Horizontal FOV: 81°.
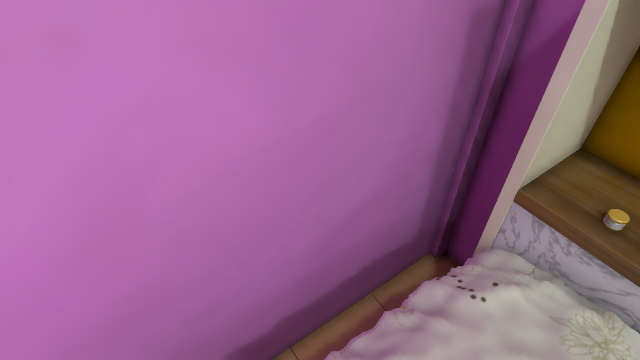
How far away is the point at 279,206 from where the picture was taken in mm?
738

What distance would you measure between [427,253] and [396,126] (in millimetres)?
724

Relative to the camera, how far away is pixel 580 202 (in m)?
0.653

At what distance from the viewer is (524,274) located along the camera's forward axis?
2.281 ft

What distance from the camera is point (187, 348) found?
83.5 centimetres

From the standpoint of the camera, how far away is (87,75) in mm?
417

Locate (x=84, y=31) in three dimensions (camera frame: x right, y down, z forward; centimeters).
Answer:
(-24.5, -15.4, 39.2)

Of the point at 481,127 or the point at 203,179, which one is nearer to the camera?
the point at 203,179

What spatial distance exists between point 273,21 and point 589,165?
64.3 centimetres

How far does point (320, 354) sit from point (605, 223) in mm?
829

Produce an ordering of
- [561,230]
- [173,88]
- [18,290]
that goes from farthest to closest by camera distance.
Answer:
1. [561,230]
2. [18,290]
3. [173,88]

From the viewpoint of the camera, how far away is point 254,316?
3.030 ft

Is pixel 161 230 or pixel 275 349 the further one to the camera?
pixel 275 349

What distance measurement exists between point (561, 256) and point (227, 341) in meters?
0.744

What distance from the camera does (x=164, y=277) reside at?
667 mm

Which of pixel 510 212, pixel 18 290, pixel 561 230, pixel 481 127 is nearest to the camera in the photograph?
pixel 18 290

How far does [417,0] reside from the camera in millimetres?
638

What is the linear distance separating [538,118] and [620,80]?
0.661 feet

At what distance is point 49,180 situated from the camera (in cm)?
45.8

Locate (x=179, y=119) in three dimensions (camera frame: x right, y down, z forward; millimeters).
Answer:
(-190, -82, 511)

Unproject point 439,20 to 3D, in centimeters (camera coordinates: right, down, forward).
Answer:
(22.1, -29.5, 69.8)

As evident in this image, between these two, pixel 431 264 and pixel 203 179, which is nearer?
pixel 203 179

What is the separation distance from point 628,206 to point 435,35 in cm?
44.9
